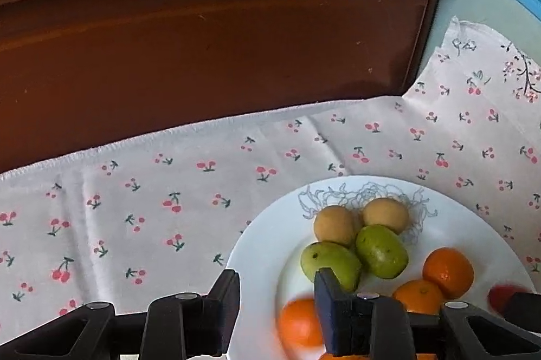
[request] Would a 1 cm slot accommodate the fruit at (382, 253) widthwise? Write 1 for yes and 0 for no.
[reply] 0
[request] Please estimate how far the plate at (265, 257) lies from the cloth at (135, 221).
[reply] My estimate is 9.0 cm.
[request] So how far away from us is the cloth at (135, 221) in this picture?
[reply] Depth: 25.4 cm.
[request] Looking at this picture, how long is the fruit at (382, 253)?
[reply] Around 3.6 cm, longest side.
